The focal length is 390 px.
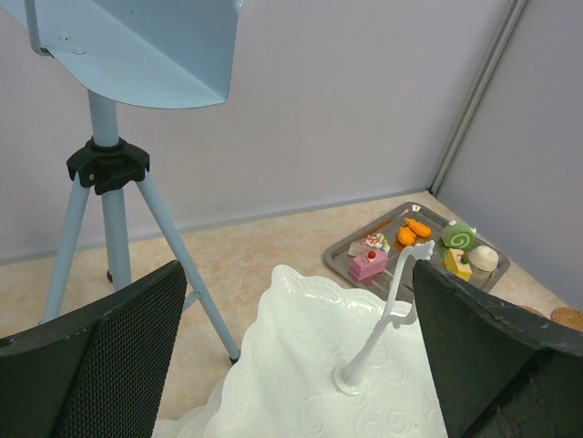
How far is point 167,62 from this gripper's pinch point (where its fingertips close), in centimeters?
9.3

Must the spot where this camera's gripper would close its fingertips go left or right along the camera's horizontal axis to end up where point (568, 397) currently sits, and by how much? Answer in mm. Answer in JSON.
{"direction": "right", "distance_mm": 42}

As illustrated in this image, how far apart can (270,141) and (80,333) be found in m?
0.661

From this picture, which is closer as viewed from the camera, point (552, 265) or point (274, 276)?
point (274, 276)

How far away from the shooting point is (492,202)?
0.909 metres

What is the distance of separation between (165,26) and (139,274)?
1.766 ft

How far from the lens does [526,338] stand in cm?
7.6

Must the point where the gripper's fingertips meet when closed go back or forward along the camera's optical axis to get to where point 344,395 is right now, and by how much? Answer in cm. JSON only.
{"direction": "forward", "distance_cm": 9.3}

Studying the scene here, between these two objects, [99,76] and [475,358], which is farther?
[99,76]

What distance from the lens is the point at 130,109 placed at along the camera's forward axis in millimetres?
575

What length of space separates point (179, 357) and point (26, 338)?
480 millimetres

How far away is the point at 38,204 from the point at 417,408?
592 mm

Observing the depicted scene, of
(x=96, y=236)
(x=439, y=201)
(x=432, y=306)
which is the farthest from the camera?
(x=439, y=201)

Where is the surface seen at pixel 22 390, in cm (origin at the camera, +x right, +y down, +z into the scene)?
(-4.3, 2.7, 6.3)

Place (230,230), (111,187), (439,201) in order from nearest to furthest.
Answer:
1. (111,187)
2. (230,230)
3. (439,201)

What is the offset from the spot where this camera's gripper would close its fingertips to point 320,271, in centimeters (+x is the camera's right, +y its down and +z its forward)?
(4.8, 7.3, 55.0)

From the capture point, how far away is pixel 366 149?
2.789ft

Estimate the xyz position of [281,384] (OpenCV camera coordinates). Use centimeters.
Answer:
(-0.6, 10.2, 24.2)

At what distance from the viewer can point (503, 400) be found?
82 millimetres

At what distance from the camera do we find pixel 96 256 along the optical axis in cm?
63.8

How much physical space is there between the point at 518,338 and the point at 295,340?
20.5 cm

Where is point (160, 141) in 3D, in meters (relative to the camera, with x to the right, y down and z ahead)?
(-0.207, -0.122, 0.626)

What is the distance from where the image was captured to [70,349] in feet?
0.250

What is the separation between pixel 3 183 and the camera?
55.1 centimetres

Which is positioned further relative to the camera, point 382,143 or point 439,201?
point 439,201

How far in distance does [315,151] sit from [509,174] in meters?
0.446

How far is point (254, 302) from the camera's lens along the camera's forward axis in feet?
2.028
